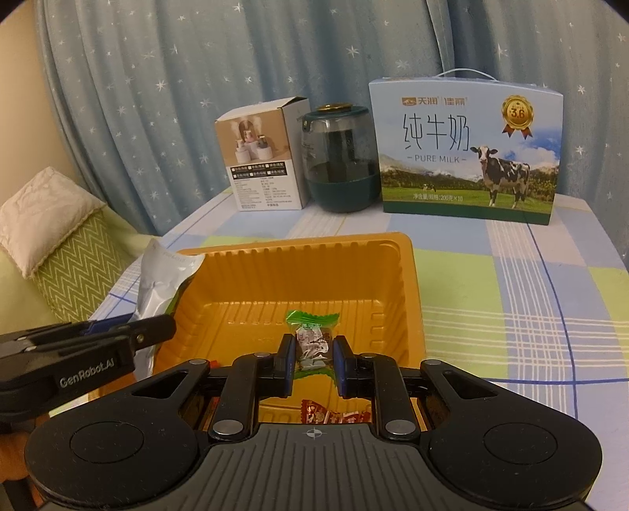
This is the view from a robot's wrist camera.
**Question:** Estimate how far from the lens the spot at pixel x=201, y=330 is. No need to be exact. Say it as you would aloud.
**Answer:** Twelve inches.

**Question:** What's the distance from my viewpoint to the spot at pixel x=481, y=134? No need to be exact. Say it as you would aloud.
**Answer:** Twelve inches.

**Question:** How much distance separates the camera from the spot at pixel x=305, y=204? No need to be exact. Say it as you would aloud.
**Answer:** Twenty inches.

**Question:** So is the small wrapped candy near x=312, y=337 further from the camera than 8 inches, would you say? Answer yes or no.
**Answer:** No.

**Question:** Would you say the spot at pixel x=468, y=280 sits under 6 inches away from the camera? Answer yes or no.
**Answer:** No.

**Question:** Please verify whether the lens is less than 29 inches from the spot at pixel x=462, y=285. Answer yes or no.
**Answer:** Yes.

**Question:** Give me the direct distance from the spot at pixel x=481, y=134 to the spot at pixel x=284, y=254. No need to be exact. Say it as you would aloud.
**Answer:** Twelve inches.

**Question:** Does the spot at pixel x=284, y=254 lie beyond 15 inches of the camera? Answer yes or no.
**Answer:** No.

